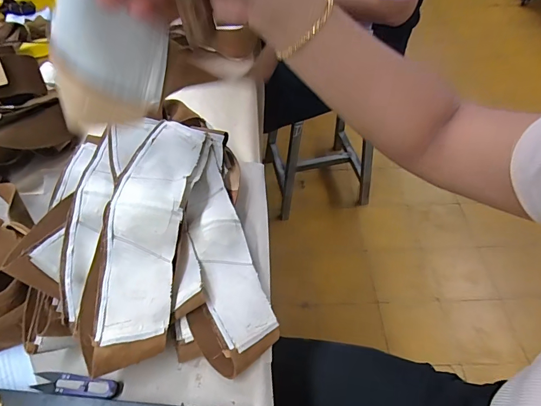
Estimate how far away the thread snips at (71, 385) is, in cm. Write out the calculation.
Edge pixels: (36, 381), (122, 390)
Physical span ≈ 9.6 cm
Span in pixels = √((122 − 36)² + (390 − 381)²) = 86 px
Focal length ≈ 380 px
Depth = focal length × physical span ÷ span in pixels = 380 × 9.6 ÷ 86 = 42.4 cm
